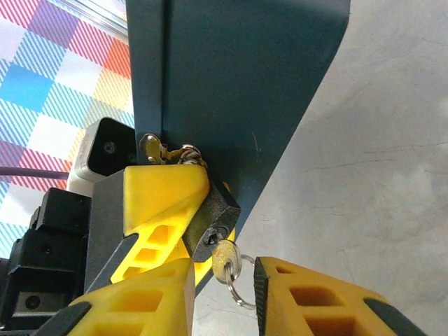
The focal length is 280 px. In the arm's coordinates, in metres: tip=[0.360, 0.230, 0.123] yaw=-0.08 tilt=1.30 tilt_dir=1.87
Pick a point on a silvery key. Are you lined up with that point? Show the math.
Silvery key: at (225, 259)
Going straight down, the gripper lands at: (390, 309)
Offset right in the image ≈ -0.012 m
Offset up in the image ≈ 0.010 m
Image right, in the arm's axes = (cos(yaw), sin(yaw)) = (cos(-0.08), sin(-0.08)) = (0.997, -0.080)
Image up, in the arm's axes = (-sin(yaw), cos(yaw)) = (0.080, 0.997)
Move = offset right * image right + offset up * image up = -0.012 * (0.997, -0.080) + 0.010 * (0.080, 0.997) = (-0.011, 0.011) m
New position = tip + move = (0.360, 0.230) + (-0.011, 0.011) = (0.349, 0.241) m
Distance to move = sqrt((-0.011)^2 + 0.011^2) = 0.016 m
Lined up (within 0.02 m)? 0.016 < 0.02, so yes
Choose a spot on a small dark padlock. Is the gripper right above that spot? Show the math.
Small dark padlock: at (215, 222)
Going straight down, the gripper lands at: (390, 309)
Offset right in the image ≈ -0.006 m
Offset up in the image ≈ 0.021 m
Image right, in the arm's axes = (cos(yaw), sin(yaw)) = (cos(-0.08), sin(-0.08)) = (0.997, -0.080)
Image up, in the arm's axes = (-sin(yaw), cos(yaw)) = (0.080, 0.997)
Move = offset right * image right + offset up * image up = -0.006 * (0.997, -0.080) + 0.021 * (0.080, 0.997) = (-0.004, 0.021) m
New position = tip + move = (0.360, 0.230) + (-0.004, 0.021) = (0.356, 0.251) m
Distance to move = sqrt((-0.004)^2 + 0.021^2) = 0.021 m
Lined up (within 0.02 m)? 0.021 >= 0.02, so no
